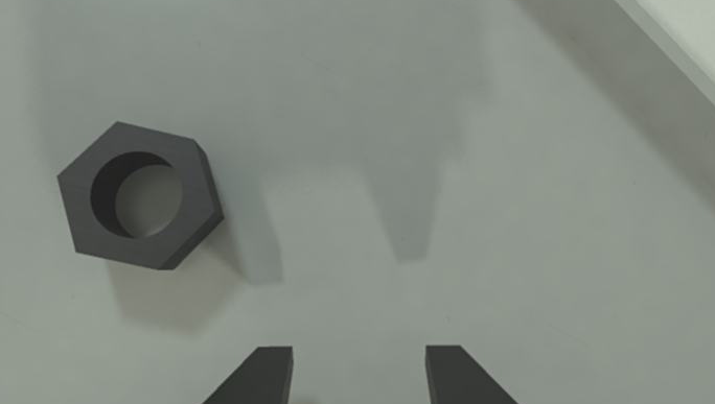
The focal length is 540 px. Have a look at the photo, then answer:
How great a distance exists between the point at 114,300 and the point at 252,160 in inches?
1.58

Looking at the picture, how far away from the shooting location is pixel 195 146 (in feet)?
0.34

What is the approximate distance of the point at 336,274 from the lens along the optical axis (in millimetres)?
117

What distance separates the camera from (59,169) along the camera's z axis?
114 millimetres

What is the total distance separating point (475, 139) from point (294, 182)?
4.3cm

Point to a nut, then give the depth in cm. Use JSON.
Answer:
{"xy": [105, 180], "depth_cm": 10.6}

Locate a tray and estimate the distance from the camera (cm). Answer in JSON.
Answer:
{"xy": [348, 189], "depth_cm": 12.0}

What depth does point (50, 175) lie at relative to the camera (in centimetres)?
11.4

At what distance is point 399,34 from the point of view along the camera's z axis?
0.412ft

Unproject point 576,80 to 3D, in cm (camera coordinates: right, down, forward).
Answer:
(5.3, -2.9, 12.8)

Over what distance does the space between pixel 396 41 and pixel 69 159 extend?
0.08m

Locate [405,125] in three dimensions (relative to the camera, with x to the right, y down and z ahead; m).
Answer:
(0.011, -0.018, 0.123)

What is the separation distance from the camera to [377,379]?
0.12 meters

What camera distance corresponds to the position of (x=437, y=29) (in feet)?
0.41

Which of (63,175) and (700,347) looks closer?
(63,175)

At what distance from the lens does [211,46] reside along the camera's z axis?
121 mm

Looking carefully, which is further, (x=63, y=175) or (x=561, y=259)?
(x=561, y=259)

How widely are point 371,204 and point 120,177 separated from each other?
53 mm
